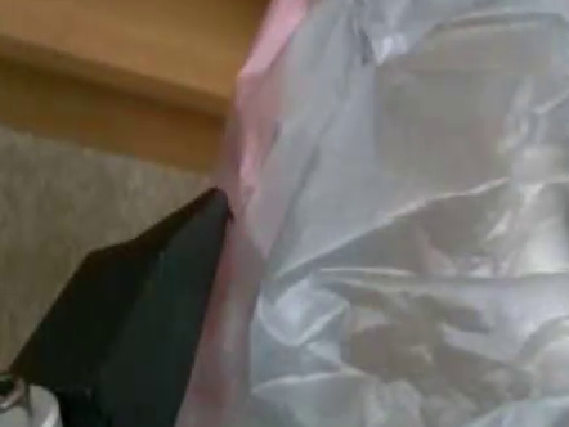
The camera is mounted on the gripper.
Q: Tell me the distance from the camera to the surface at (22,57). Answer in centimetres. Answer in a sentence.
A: That's 39.8 cm.
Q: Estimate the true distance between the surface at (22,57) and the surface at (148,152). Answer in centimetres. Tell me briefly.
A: Around 8.9 cm.
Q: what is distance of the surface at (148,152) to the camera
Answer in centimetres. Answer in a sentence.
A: Its depth is about 45.0 cm.
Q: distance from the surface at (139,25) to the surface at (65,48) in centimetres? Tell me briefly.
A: Around 4.8 cm, point to point.
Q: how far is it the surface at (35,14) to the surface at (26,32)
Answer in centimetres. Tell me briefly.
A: Around 1.3 cm.
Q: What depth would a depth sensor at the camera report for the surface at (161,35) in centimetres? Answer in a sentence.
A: I'd estimate 42.4 cm.
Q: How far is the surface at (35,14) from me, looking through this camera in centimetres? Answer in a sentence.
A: It's 40.2 cm away.
